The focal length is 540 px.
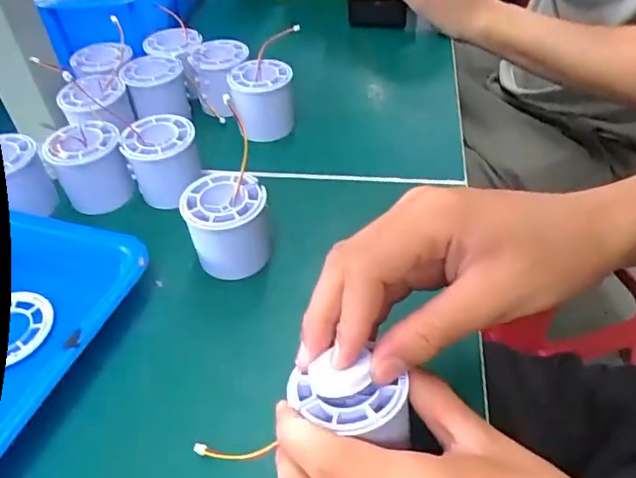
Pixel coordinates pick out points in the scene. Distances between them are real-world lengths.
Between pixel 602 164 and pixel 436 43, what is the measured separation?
10.87 inches

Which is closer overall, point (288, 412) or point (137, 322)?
point (288, 412)

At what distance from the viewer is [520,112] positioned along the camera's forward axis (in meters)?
0.80

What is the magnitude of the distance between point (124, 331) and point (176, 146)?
0.14 meters

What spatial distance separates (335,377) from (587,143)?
2.030ft

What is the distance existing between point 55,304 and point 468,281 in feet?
0.86

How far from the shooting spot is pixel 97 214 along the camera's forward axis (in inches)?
16.92

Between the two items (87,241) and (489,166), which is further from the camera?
(489,166)

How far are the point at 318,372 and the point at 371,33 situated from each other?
19.40 inches

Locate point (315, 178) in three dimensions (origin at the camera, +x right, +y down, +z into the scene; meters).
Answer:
(-0.002, -0.049, 0.441)

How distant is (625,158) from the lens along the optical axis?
0.70m

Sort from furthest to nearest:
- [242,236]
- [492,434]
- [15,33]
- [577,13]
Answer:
[577,13] > [15,33] > [242,236] > [492,434]

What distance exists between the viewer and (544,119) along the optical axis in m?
0.77

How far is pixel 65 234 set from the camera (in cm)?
37.9

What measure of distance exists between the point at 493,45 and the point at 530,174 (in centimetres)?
19.2

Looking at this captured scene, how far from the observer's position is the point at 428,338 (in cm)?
23.3

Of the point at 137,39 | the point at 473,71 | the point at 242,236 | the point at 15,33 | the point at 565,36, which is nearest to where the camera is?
the point at 242,236

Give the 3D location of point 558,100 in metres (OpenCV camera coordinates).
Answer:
(0.331, -0.191, 0.748)

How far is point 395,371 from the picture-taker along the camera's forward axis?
23.9 centimetres

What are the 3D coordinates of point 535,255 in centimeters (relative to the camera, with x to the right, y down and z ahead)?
(9.3, 0.7, 23.3)

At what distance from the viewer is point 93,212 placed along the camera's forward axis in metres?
0.43

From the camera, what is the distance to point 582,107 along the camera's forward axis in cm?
73.4
